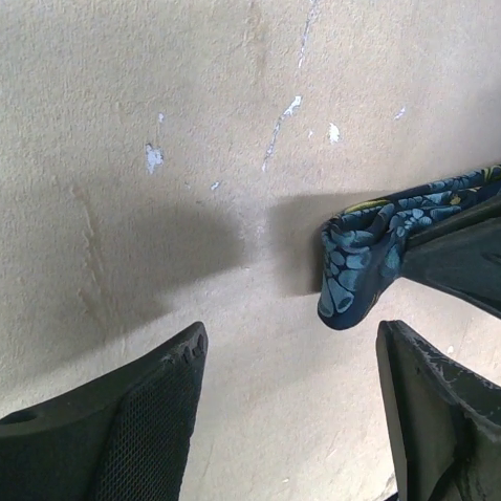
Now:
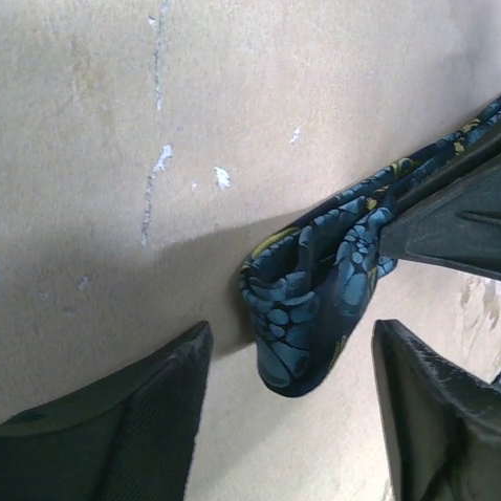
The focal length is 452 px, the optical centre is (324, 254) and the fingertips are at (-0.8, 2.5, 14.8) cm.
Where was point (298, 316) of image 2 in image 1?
[352, 263]
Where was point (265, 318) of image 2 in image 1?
[329, 256]
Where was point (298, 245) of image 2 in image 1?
[377, 214]
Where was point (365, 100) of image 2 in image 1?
[468, 97]
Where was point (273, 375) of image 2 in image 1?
[323, 305]
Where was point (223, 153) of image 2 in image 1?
[339, 113]
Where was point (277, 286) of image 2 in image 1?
[346, 235]
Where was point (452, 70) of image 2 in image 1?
out of view
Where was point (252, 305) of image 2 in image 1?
[323, 244]
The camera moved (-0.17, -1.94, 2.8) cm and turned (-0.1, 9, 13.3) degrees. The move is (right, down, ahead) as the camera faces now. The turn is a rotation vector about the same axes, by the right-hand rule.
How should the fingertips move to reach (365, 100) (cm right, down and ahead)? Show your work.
In image 1: (468, 97)
Lens distortion: small
Corrected for the turn = (468, 97) rotated by (0.1, -9, -13.3) degrees = (355, 81)
Shift in y = 81 − 100 = -19 px
Pixels from centre = 81 − 254 = -173 px
Depth = (focal length × move down − pixels from centre × move ahead) ÷ shift = (452 × (-1.94) − (-173) × 2.8) ÷ (-19) = (-876.88 − (-484.4)) ÷ (-19) = -392.48 ÷ (-19) = 20.7 cm
Right of the camera = (x − centre x) × depth ÷ focal length = (365 − 324) × 20.7 ÷ 452 = 1.9 cm
Down from the camera = (y − centre y) × depth ÷ focal length = (100 − 254) × 20.7 ÷ 452 = -7.1 cm
Offset = (right, down, depth) − fingertips = (1.9, -7.1, 20.7) − (-0.8, 2.5, 14.8) = (2.7, -9.6, 5.9) cm
Is that point where the fingertips would close? no
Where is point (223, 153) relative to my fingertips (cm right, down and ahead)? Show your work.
In image 1: (339, 113)
Lens distortion: small
Corrected for the turn = (339, 113) rotated by (0.1, -9, -13.3) degrees = (235, 119)
Shift in y = 119 − 153 = -34 px
Pixels from centre = 119 − 254 = -135 px
Depth = (focal length × move down − pixels from centre × move ahead) ÷ shift = (452 × (-1.94) − (-135) × 2.8) ÷ (-34) = (-876.88 − (-378)) ÷ (-34) = -498.88 ÷ (-34) = 14.7 cm
Right of the camera = (x − centre x) × depth ÷ focal length = (223 − 324) × 14.7 ÷ 452 = -3.3 cm
Down from the camera = (y − centre y) × depth ÷ focal length = (153 − 254) × 14.7 ÷ 452 = -3.3 cm
Offset = (right, down, depth) − fingertips = (-3.3, -3.3, 14.7) − (-0.8, 2.5, 14.8) = (-2.5, -5.8, -0.1) cm
Is that point where the fingertips would close? no
